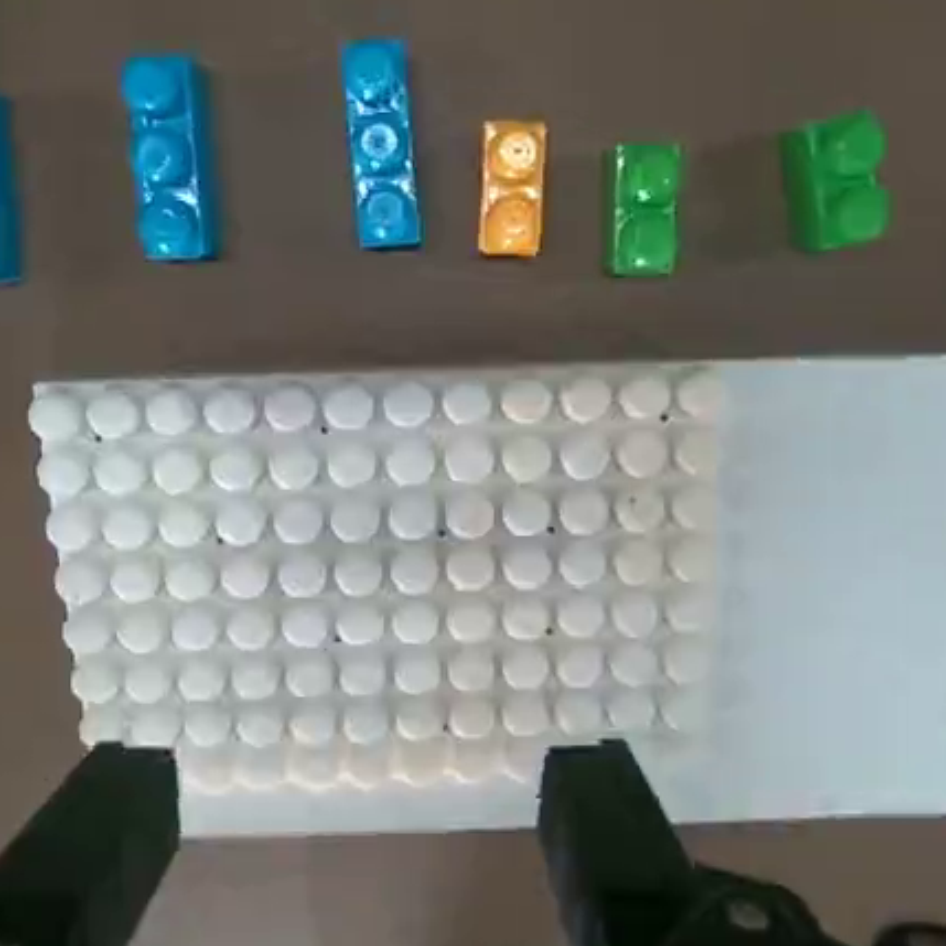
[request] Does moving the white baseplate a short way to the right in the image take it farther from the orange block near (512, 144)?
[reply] no
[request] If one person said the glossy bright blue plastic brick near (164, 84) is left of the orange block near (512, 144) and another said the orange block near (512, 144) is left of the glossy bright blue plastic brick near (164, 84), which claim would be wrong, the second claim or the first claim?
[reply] the second claim
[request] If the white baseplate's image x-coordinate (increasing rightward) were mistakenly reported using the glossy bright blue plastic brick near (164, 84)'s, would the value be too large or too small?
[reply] too small
